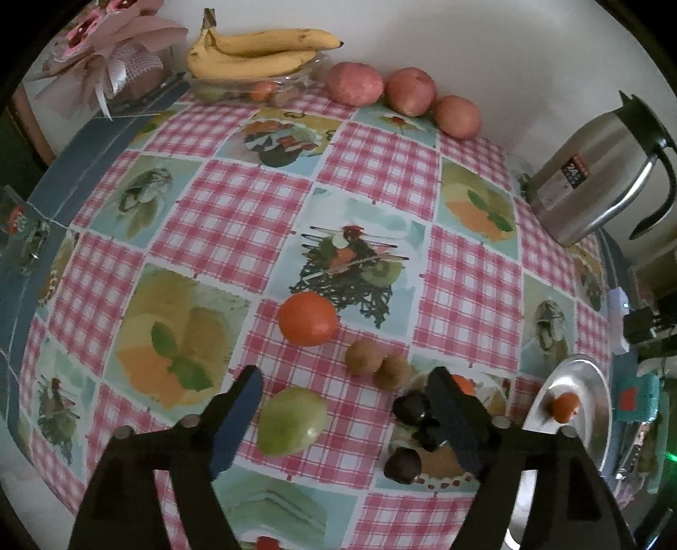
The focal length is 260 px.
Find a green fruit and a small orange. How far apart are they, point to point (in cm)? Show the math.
Green fruit: pixel (292, 421), depth ≈ 14.0 cm
Small orange: pixel (306, 320), depth ≈ 16.0 cm
Difference across the image ≈ 5.9 cm
Depth difference = 16.0 - 14.0 = 2.0 cm
Total distance = √(difference across the image² + depth difference²) = √(5.9² + 2.0²) = 6.2 cm
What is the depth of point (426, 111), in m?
0.29
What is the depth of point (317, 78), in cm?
27.7
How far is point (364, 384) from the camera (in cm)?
18.6
